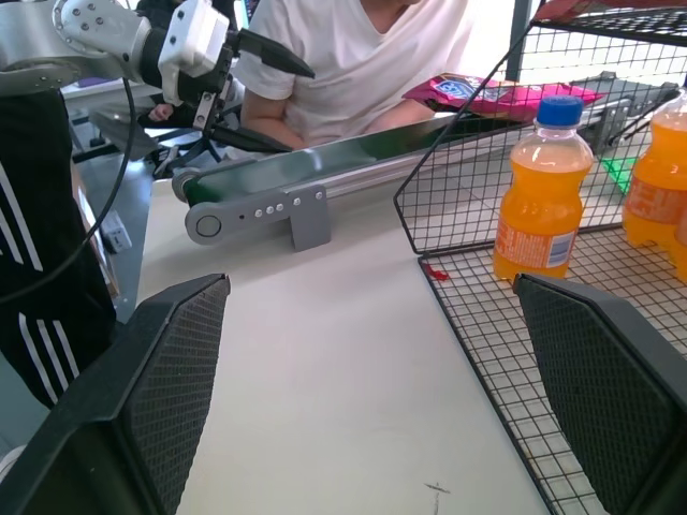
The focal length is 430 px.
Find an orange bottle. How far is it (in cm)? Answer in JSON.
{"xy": [552, 161], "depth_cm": 30.0}
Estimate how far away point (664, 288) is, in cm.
34.8
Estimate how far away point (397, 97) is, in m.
0.874
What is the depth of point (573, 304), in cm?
7.8
